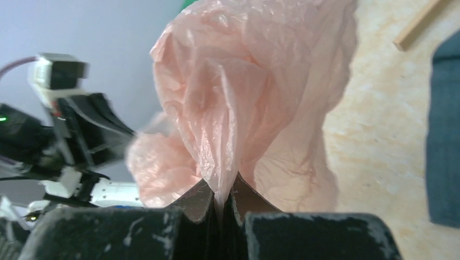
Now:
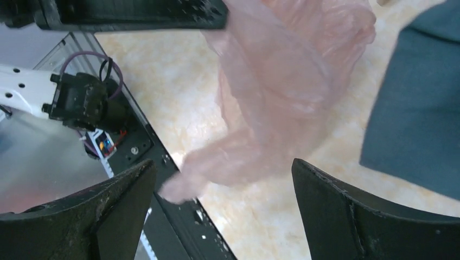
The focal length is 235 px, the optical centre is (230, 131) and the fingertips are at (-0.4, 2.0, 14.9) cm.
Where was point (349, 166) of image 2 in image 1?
[418, 226]
